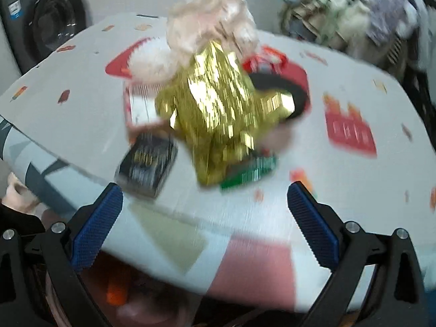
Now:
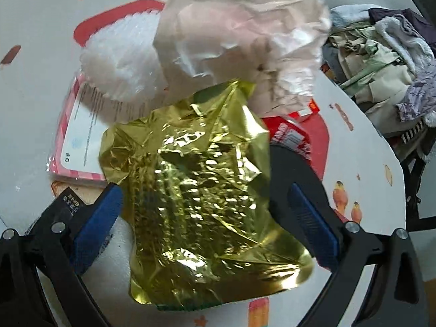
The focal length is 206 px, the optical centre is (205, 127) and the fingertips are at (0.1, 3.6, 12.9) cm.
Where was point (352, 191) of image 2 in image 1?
[341, 97]
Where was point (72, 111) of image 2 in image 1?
[130, 101]
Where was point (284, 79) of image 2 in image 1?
[237, 35]
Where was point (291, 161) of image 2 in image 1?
[268, 79]
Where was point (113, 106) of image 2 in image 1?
[154, 91]
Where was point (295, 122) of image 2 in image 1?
[262, 61]
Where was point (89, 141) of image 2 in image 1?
[147, 108]
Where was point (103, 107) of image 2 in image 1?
[148, 93]
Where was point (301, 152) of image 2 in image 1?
[274, 74]
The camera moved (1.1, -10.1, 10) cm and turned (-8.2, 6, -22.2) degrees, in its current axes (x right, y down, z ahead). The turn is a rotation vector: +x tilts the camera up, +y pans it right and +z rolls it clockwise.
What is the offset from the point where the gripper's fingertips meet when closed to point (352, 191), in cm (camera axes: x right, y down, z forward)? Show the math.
Same point in image 1: (341, 97)
Lens distortion: too large to triangulate
Depth by eye ≈ 23.5 cm
Right of the camera ≈ 21.5 cm
Down from the camera ≈ 9.3 cm
From the fingertips = (right, down, depth) - fingertips = (21.5, 9.3, 23.5) - (0.1, 3.6, 12.9) = (21.4, 5.7, 10.6) cm
Would the fingertips close on that exact spot? no
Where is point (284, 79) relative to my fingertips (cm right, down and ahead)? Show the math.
Same point in image 1: (237, 35)
Lens distortion: too large to triangulate
Depth by eye ≈ 13.5 cm
Right of the camera ≈ 5.6 cm
Down from the camera ≈ -3.4 cm
From the fingertips = (right, down, depth) - fingertips = (5.6, -3.4, 13.5) - (0.1, 3.6, 12.9) = (5.5, -7.0, 0.6) cm
Would the fingertips close on that exact spot? no
